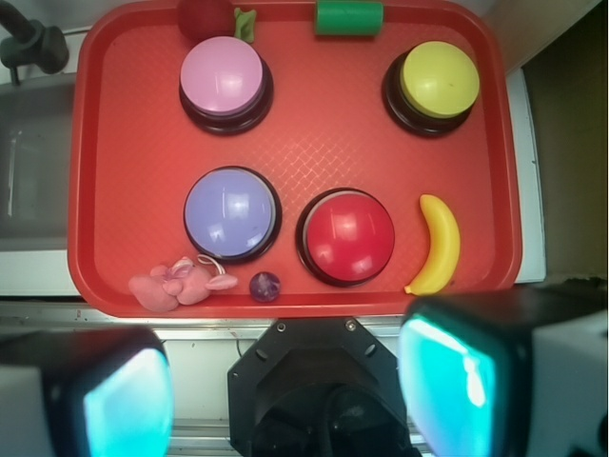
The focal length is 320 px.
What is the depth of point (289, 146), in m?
0.293
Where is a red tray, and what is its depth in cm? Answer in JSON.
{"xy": [324, 143], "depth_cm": 29.4}
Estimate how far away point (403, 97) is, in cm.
27.3
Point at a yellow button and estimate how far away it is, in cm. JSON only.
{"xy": [441, 81], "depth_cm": 26.1}
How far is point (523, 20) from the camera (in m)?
0.253
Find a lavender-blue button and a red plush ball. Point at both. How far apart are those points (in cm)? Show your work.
Lavender-blue button: at (231, 213), depth ≈ 25.5 cm
Red plush ball: at (206, 16), depth ≈ 26.3 cm
Gap in the image plane ≈ 17.5 cm
Depth gap = 26.3 − 25.5 = 0.8 cm
Distance = √(gap in the image plane² + depth gap²) = √(17.5² + 0.8²) = 17.5 cm
